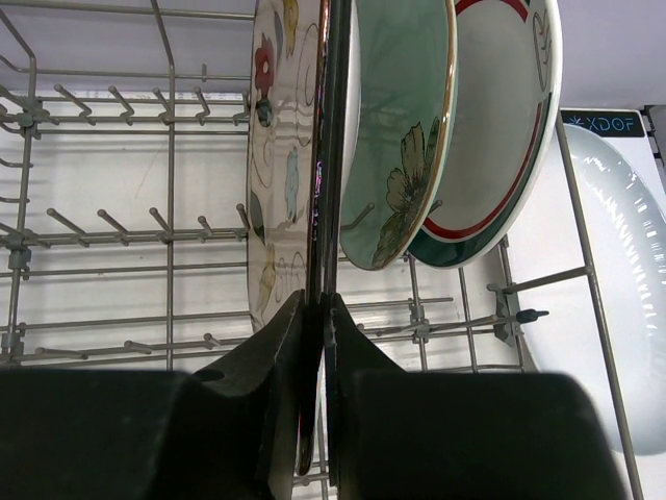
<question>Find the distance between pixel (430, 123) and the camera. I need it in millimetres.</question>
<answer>About 208 millimetres</answer>
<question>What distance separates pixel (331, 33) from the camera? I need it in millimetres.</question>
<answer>About 129 millimetres</answer>
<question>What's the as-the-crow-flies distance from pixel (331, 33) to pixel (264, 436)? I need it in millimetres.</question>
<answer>About 118 millimetres</answer>
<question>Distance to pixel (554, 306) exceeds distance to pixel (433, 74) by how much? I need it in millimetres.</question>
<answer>About 196 millimetres</answer>
